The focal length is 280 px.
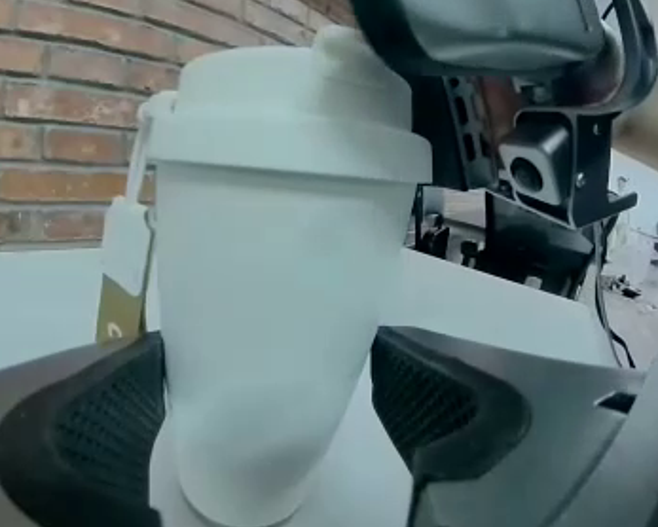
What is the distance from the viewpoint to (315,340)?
0.235 ft

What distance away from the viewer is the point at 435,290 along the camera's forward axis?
0.488m

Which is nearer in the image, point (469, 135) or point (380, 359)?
point (380, 359)

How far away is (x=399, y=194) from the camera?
2.52 inches

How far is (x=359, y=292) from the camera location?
0.233ft

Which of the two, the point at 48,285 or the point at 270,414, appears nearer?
the point at 270,414

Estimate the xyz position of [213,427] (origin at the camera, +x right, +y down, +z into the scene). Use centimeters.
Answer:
(-3.3, 5.2, 8.2)

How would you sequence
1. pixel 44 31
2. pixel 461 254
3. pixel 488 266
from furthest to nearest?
pixel 461 254 → pixel 488 266 → pixel 44 31

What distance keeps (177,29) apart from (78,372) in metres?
0.501

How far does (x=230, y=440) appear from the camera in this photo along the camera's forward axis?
0.274 feet

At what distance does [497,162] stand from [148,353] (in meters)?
0.182

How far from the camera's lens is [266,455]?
0.089 metres

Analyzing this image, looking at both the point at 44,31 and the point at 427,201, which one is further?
the point at 427,201

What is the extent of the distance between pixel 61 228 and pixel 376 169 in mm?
457

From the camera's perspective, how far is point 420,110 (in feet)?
0.461

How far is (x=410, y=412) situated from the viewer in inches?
3.25

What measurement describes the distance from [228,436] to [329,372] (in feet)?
0.126

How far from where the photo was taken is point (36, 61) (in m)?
0.184

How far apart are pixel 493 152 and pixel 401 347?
0.407 feet

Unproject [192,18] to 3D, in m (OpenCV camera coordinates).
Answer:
(-0.209, -0.395, 0.318)

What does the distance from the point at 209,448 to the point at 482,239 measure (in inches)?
57.50

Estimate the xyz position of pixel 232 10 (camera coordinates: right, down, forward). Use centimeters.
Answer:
(-15.5, -44.6, 36.0)

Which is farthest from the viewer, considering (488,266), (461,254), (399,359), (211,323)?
(461,254)
